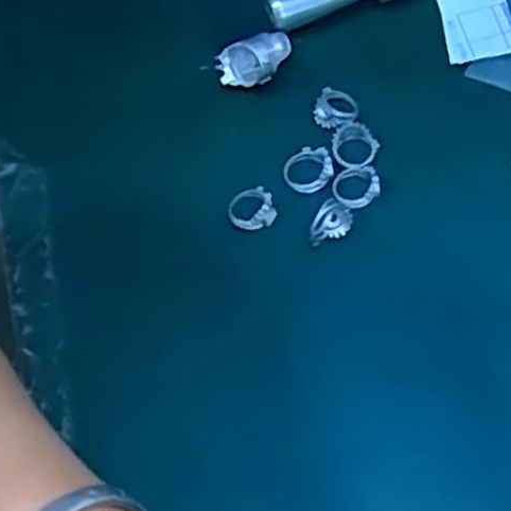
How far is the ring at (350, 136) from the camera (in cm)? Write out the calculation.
Endpoints: (331, 145), (380, 145)
Actual size ≈ 2.4 cm
Apparent size = 380 − 331 = 49 px
Focal length ≈ 780 px
Distance = focal length × actual size ÷ apparent size = 780 × 2.4 ÷ 49 = 38.2 cm
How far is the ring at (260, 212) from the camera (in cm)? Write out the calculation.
Endpoints: (227, 216), (273, 202)
Actual size ≈ 2.2 cm
Apparent size = √((273 − 227)² + (216 − 202)²) = 48 px
Distance = focal length × actual size ÷ apparent size = 780 × 2.2 ÷ 48 = 35.8 cm
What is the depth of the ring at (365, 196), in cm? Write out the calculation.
Endpoints: (331, 187), (381, 187)
Actual size ≈ 2.3 cm
Apparent size = 381 − 331 = 50 px
Distance = focal length × actual size ÷ apparent size = 780 × 2.3 ÷ 50 = 35.9 cm
